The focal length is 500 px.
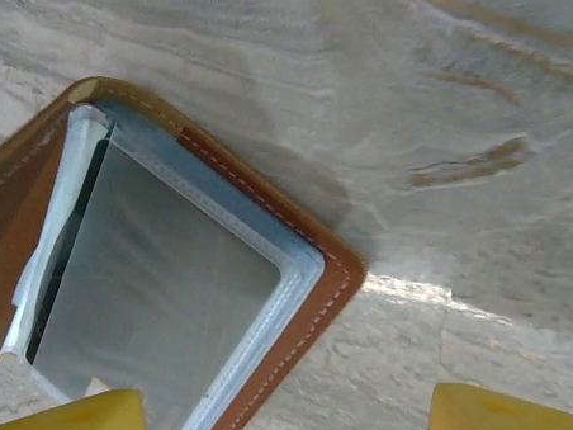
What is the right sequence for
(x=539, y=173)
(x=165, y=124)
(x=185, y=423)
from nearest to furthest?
(x=539, y=173) < (x=165, y=124) < (x=185, y=423)

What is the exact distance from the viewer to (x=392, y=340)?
0.405ft

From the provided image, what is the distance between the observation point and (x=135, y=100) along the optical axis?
122 millimetres

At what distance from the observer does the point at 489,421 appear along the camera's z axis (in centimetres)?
7.4

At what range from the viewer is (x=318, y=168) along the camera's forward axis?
0.379 feet

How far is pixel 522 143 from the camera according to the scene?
98 mm

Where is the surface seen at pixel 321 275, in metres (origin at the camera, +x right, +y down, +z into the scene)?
(0.008, 0.014, 0.114)

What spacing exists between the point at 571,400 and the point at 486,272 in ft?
0.119

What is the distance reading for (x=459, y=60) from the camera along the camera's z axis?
0.097 m

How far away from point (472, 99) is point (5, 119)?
131 mm

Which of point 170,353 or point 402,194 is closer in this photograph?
point 402,194

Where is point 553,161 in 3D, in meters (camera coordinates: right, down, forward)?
(0.052, -0.010, 0.097)

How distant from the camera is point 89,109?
11.5 cm

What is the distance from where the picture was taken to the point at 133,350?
139 mm

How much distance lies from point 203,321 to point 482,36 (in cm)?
9.1

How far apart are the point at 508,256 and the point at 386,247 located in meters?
0.026

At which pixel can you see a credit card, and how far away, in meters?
[161,286], 0.127 meters

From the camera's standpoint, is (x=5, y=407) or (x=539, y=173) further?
(x=5, y=407)
